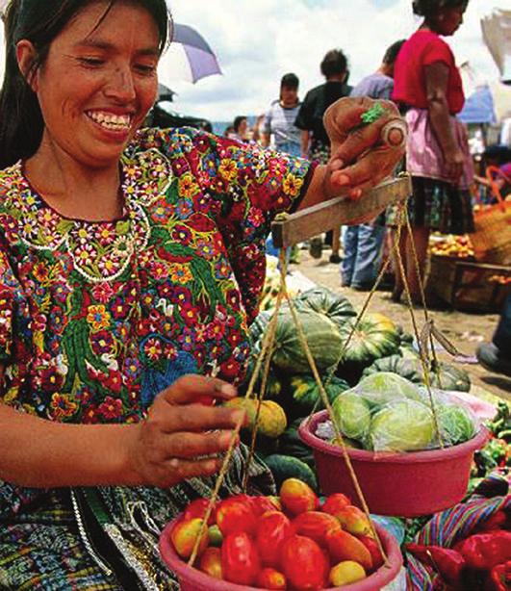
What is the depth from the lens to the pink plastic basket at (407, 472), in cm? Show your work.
Opposite edges: (299, 426), (486, 443)
True size across the line of sight: about 36.8 cm
Size in the image = sqrt((486 - 299)^2 + (443 - 426)^2) = 188 px
Focal length: about 780 px
Distance from the camera = focal length * true size / size in the image = 780 * 36.8 / 188 = 152.7 cm
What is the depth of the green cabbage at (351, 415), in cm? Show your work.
Opposite edges: (351, 390), (351, 440)
True size across the line of sight: about 11.1 cm
Size in the image = 440 - 390 = 50 px
Distance from the camera = focal length * true size / size in the image = 780 * 11.1 / 50 = 173.2 cm
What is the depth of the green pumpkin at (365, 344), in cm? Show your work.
Opposite edges: (337, 372), (399, 327)
True size across the line of sight: about 29.7 cm
Size in the image = sqrt((399 - 337)^2 + (372 - 327)^2) = 77 px
Distance from the camera = focal length * true size / size in the image = 780 * 29.7 / 77 = 300.9 cm
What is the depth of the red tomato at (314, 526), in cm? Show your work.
Opposite edges: (292, 521), (341, 528)
True size across the line of sight: about 7.1 cm
Size in the image = sqrt((341 - 292)^2 + (528 - 521)^2) = 49 px
Distance from the camera = focal length * true size / size in the image = 780 * 7.1 / 49 = 113.0 cm
